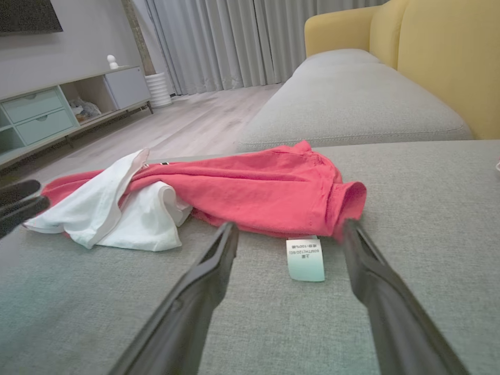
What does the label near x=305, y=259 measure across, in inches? around 1.0 inches
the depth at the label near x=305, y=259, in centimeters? around 18.3 centimeters
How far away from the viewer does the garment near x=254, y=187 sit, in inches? around 9.7 inches
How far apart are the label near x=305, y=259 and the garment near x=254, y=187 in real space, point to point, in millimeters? around 95 millimeters
